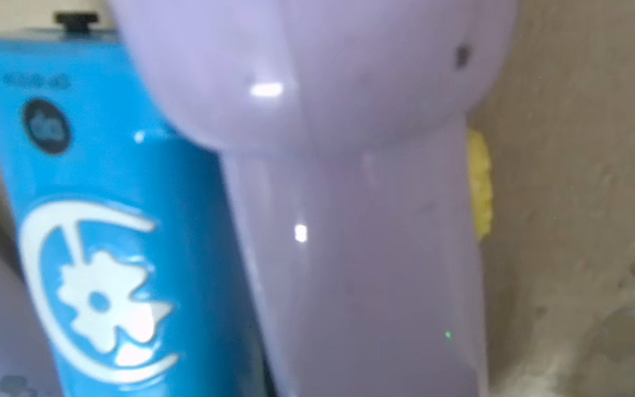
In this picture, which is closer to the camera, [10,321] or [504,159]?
[504,159]

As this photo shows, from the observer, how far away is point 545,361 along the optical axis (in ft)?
0.310

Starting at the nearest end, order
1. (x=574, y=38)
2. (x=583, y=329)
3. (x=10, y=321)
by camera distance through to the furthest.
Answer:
(x=574, y=38) < (x=583, y=329) < (x=10, y=321)

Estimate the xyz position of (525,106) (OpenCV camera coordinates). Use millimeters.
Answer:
(36, -15, 74)

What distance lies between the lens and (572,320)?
88mm

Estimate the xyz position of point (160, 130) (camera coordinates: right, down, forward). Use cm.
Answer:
(-2.2, -1.0, 7.6)

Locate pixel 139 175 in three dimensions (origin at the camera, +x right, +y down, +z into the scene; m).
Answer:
(-0.025, -0.003, 0.078)

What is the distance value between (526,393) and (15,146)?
10.5cm

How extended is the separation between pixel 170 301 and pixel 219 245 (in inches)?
0.44

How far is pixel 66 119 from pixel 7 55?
0.039 ft

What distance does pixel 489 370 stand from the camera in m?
0.102

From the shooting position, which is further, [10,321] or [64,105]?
[10,321]

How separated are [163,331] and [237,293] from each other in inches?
0.50

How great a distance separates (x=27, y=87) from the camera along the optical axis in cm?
7.8

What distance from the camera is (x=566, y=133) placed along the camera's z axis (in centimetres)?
7.3

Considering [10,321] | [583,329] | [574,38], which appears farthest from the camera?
[10,321]

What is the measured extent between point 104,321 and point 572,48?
87 millimetres

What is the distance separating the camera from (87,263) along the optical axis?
0.281 feet

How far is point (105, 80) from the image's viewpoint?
0.242 ft

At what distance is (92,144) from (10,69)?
15 millimetres

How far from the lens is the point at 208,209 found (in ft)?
0.273

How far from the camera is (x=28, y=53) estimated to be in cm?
7.7
